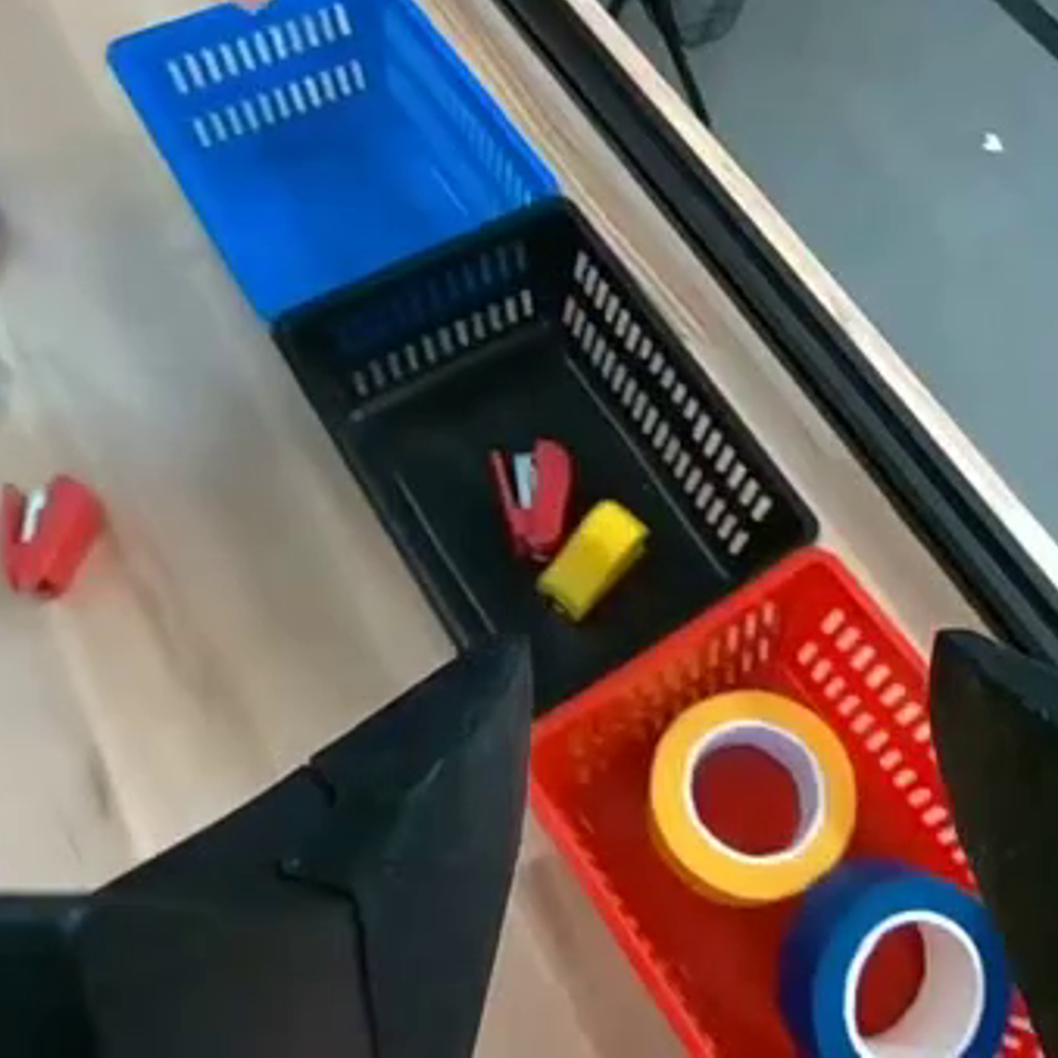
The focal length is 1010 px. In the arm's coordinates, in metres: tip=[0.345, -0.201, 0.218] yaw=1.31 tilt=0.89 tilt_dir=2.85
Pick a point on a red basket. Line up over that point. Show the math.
Red basket: at (635, 719)
Going straight down, the gripper lands at: (648, 933)
Gap right in the image ≈ -0.005 m
Gap up in the image ≈ 0.055 m
Image right, in the arm's axes = (cos(yaw), sin(yaw)) = (cos(1.31), sin(1.31)) = (0.258, 0.966)
Image up, in the arm's axes = (-sin(yaw), cos(yaw)) = (-0.966, 0.258)
Move = gap right × image right + gap up × image up = -0.005 × (0.258, 0.966) + 0.055 × (-0.966, 0.258) = (-0.054, 0.009) m
Goal = tip + move = (0.345, -0.201) + (-0.054, 0.009) = (0.291, -0.192) m
Distance to move = √((-0.054)² + 0.009²) = 0.055 m
Lined up before the move (within 0.02 m)? 0.055 ≥ 0.02, so no
